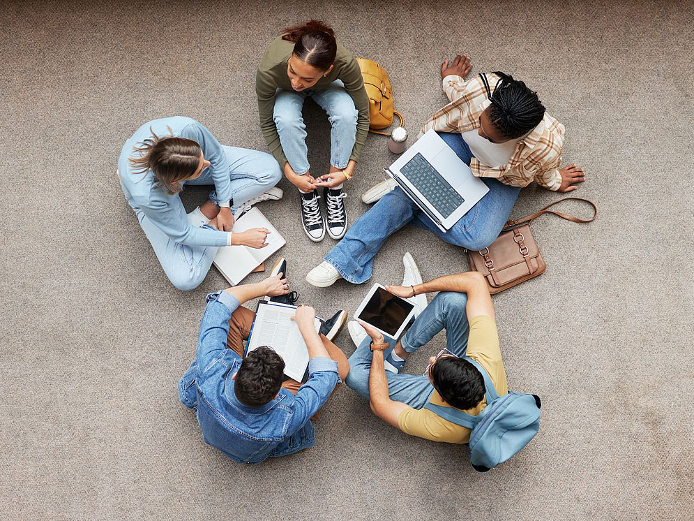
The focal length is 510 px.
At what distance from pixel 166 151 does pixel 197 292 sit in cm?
82

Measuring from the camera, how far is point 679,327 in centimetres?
242

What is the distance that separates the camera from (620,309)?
2.42m

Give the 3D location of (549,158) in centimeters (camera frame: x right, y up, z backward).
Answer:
(80, 41, -204)

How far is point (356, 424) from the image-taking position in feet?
7.77

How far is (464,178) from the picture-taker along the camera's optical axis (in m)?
2.25

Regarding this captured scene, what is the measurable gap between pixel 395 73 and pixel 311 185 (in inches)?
29.4

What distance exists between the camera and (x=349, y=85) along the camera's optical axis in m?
2.17

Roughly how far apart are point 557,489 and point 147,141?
2301 mm

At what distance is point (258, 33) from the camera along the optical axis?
8.36 ft

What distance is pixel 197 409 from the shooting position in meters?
2.09

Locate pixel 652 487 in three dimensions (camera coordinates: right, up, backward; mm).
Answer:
(1398, -1039, -2351)

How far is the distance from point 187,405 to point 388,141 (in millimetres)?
1530

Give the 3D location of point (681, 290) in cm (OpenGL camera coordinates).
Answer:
(159, -14, -244)

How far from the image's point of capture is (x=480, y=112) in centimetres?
205

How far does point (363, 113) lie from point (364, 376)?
1.15 m

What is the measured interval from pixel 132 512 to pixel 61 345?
2.70 ft

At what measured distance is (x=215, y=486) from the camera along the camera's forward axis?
91.7 inches
